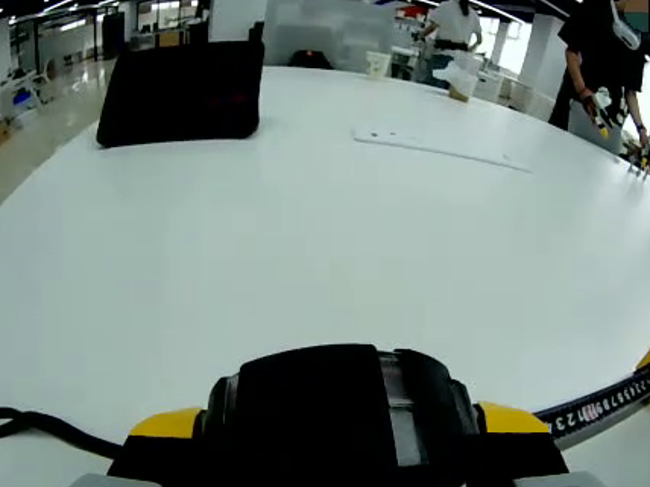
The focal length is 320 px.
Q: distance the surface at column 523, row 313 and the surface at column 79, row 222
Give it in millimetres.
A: 385 millimetres
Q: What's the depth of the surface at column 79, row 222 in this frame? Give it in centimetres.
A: 23.3 centimetres
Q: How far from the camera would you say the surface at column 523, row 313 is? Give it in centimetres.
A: 20.4 centimetres
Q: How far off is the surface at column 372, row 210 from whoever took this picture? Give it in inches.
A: 11.3 inches
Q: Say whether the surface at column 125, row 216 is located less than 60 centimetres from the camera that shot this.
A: yes
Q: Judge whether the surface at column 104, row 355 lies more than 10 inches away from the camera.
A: no
